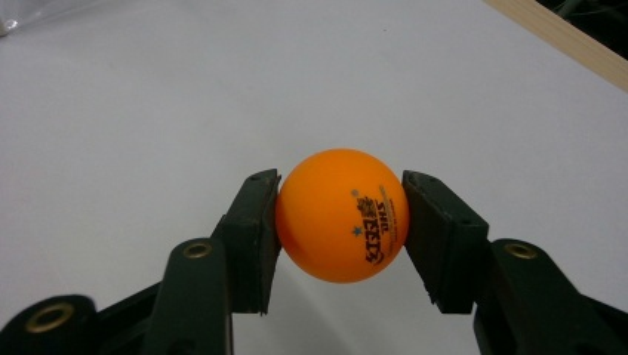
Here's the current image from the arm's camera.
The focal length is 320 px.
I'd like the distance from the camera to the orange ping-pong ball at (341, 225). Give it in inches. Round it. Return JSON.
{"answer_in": 3}
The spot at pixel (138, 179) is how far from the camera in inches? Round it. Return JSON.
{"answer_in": 7}
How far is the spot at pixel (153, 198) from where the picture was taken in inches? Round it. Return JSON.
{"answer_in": 7}
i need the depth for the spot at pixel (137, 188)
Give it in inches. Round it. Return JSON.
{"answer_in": 7}
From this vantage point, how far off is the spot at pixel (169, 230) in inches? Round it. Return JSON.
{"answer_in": 7}
